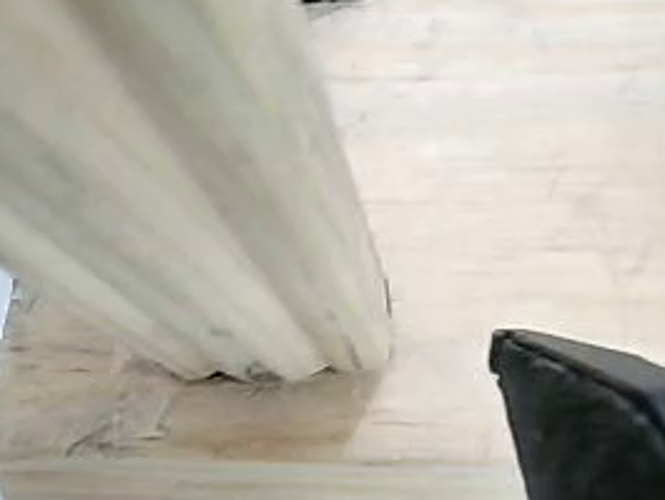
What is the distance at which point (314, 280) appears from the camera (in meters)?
0.092

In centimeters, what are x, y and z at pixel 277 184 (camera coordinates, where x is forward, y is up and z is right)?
(7.0, 0.6, -0.5)

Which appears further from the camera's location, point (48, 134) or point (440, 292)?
point (440, 292)

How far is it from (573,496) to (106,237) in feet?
0.177

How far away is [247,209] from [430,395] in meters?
0.061

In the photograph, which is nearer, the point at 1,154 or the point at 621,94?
the point at 1,154

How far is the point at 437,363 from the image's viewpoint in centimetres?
12.4

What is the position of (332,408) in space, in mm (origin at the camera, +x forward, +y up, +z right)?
(120, -25, 0)

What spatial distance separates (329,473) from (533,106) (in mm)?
80

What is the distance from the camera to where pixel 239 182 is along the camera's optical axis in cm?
6.7

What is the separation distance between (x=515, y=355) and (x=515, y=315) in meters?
0.034

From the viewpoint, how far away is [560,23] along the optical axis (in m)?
0.166

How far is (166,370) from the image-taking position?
12.0 cm

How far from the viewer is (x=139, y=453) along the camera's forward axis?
11.6 cm

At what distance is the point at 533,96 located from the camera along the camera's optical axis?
154mm

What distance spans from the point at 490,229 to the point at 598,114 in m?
0.034

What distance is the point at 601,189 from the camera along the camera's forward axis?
14.2 centimetres

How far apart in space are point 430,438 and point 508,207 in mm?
45

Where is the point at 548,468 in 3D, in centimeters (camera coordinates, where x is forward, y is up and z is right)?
(8.7, -2.5, 2.4)

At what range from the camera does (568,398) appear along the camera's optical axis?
8.2cm
